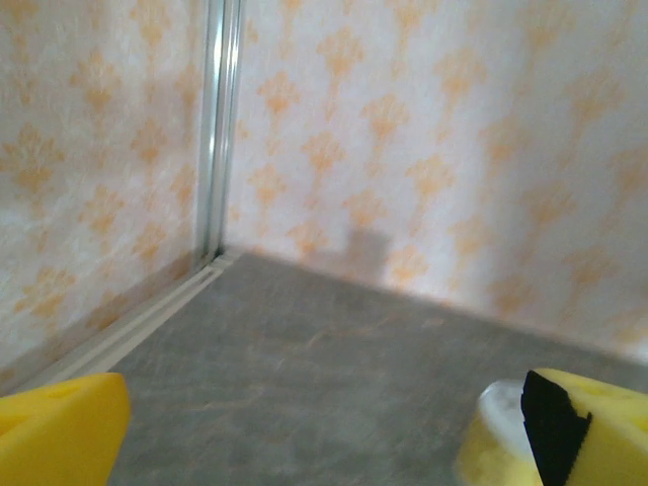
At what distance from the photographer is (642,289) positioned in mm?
472

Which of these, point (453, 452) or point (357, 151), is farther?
point (357, 151)

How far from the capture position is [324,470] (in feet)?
0.929

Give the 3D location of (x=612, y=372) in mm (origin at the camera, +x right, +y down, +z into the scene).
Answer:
(339, 148, 456)

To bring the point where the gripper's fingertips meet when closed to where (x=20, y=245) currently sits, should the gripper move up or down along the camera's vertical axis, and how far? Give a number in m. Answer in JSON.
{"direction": "up", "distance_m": 0.033}

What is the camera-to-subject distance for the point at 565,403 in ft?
0.251

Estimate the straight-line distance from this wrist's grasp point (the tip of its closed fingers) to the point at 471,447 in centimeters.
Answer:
24.8

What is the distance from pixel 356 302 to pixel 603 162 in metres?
0.324

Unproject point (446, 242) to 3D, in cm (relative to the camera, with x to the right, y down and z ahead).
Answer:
(16.6, -0.2, 52.1)

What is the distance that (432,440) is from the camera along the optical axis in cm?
32.3

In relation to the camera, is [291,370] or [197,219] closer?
[291,370]

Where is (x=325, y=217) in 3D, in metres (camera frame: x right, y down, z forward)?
(0.009, -0.037, 0.560)

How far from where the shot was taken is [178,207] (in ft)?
1.744

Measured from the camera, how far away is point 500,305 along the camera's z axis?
0.526 metres

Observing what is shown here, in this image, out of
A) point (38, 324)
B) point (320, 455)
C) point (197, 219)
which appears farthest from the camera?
point (197, 219)

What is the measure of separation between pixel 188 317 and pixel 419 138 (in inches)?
13.45

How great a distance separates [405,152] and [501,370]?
0.906ft

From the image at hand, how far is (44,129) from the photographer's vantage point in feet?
1.044

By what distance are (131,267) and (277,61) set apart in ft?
1.035

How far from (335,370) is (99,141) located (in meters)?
0.313

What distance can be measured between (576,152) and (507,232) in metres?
0.116

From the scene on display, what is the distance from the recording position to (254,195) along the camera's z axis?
581mm

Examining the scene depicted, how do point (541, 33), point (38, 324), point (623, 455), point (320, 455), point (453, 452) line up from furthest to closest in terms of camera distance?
point (541, 33)
point (38, 324)
point (453, 452)
point (320, 455)
point (623, 455)

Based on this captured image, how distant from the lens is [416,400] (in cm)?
36.3

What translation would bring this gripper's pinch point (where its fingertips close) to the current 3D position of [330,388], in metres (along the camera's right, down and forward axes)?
(0.009, 0.095, 0.265)

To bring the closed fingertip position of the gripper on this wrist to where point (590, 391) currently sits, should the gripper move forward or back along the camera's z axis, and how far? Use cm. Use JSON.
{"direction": "back", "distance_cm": 1.8}

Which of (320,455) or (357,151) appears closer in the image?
(320,455)
